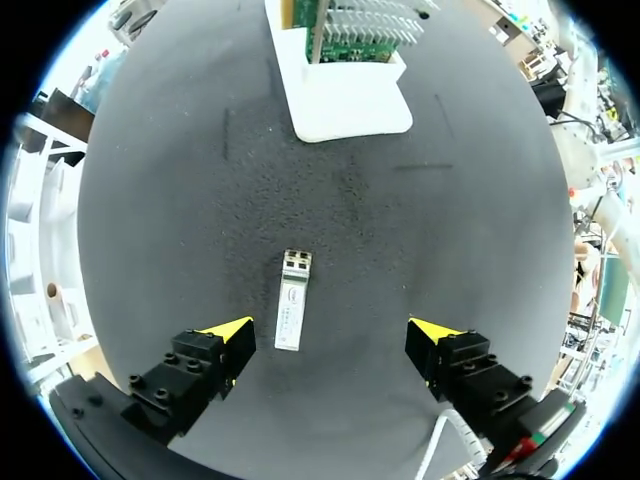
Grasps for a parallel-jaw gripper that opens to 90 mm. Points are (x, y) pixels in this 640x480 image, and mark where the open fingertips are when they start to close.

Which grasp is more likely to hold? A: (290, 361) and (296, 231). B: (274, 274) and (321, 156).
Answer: A

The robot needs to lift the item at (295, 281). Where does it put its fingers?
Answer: [[260, 296], [324, 306]]

